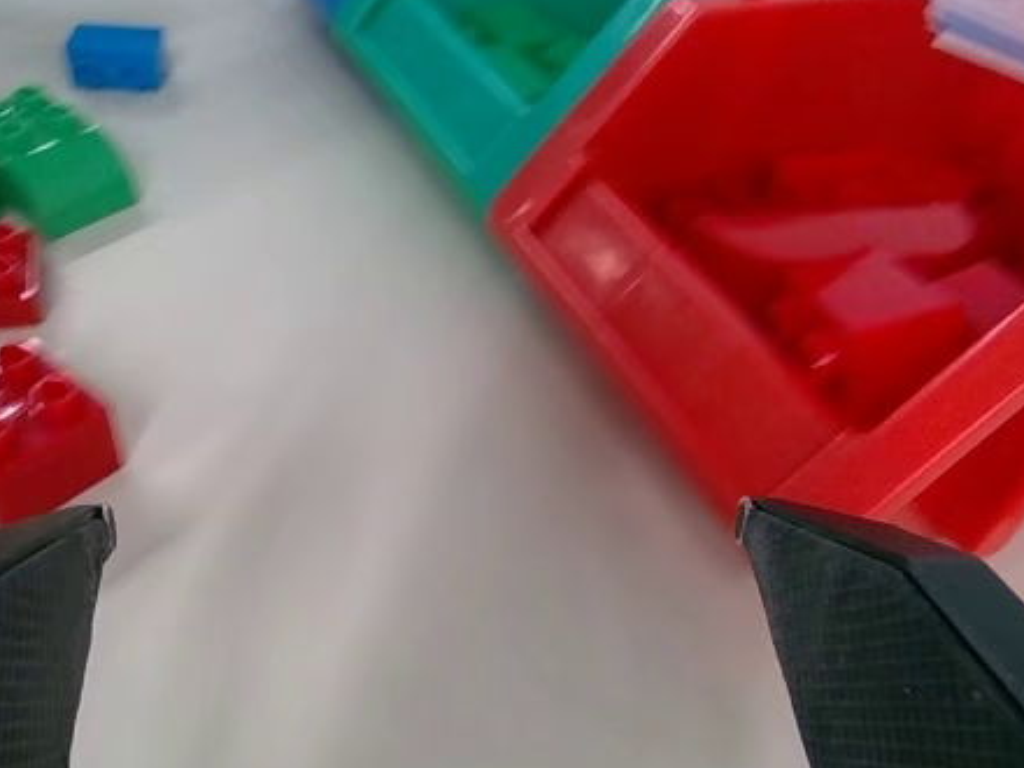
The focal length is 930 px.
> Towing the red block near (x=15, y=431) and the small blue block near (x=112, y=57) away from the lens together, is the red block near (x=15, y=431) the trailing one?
yes
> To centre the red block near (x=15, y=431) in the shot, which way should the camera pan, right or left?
left
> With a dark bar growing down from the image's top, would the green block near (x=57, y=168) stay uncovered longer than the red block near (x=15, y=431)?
no
